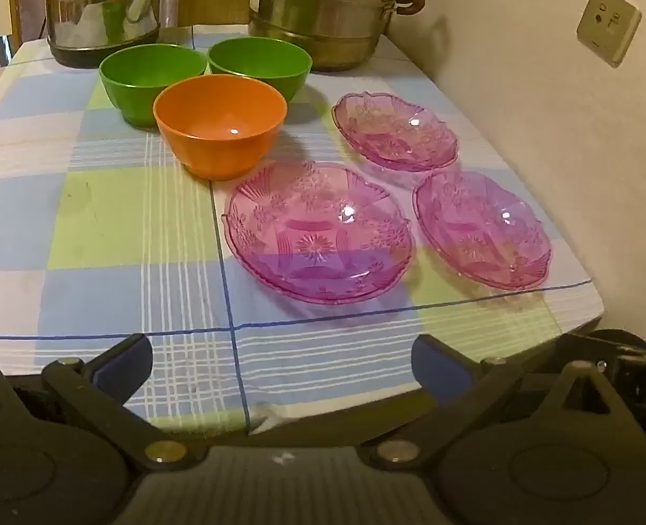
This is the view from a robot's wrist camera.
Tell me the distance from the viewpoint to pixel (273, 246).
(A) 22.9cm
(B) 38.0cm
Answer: (B)
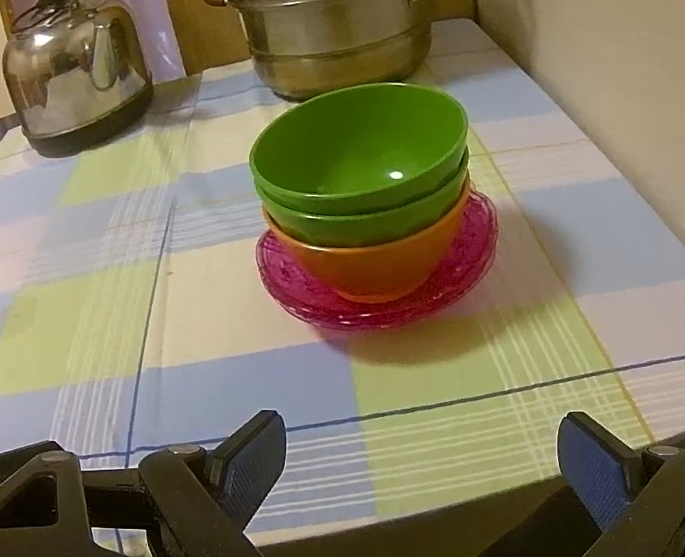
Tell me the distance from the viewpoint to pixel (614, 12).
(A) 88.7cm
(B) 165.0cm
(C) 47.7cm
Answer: (C)
